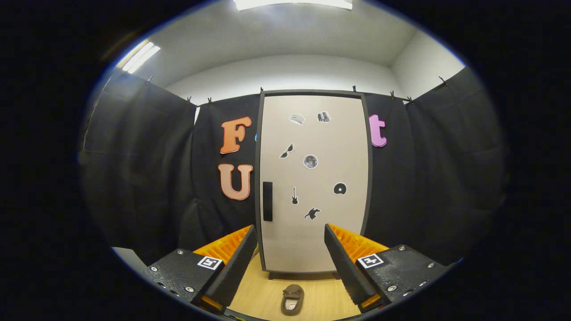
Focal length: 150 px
the small square black-and-white marker @ (210, 262) z-depth:
64 millimetres
pixel (314, 151) observed depth:
425 millimetres
shallower of pixel (408, 116) and pixel (264, 122):
Pixel (264, 122)
depth of pixel (374, 240):
857 millimetres
pixel (256, 100) distance from lens:
1044 millimetres
pixel (206, 142) distance from lens:
1069 millimetres
pixel (316, 69) z-depth:
1095 millimetres
